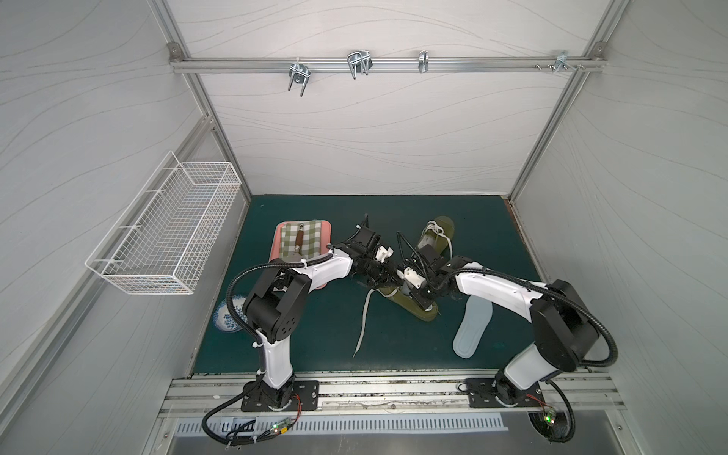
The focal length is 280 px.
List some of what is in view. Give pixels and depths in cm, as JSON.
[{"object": "white vent strip", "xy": [414, 424], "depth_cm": 71.3}, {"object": "aluminium base rail", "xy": [603, 393], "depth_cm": 77.3}]
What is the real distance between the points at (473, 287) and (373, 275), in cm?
29.3
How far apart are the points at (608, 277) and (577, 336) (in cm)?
45.2
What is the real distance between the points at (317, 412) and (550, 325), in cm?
61.5
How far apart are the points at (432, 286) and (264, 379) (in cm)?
46.1
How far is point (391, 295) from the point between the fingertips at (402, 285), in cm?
4.7
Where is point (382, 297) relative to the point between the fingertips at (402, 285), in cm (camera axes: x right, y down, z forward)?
-6.4, 4.4, 2.8
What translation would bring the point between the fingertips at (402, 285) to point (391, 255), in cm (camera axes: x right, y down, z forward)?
-3.2, -9.3, 1.6
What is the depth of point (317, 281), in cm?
56.0
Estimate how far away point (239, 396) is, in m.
0.610
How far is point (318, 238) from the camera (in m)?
1.075
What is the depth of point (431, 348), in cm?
83.4
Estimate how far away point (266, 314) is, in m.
0.500
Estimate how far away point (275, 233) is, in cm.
109.5
